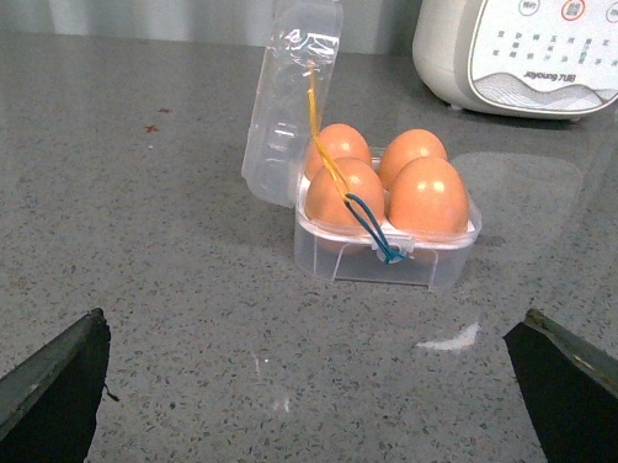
offset from gripper axis to the white kitchen appliance (centimetres; positive means right and up): (23.2, 0.7)
the white kitchen appliance offset from the jaw tips along pointing direction (centimetres): 38.0
gripper lateral delta to the smooth orange-brown egg at (x=344, y=142) (centimetres; use signs: + is right): 3.7
lens-to-smooth orange-brown egg at (x=344, y=142) distance (centimetres): 28.4
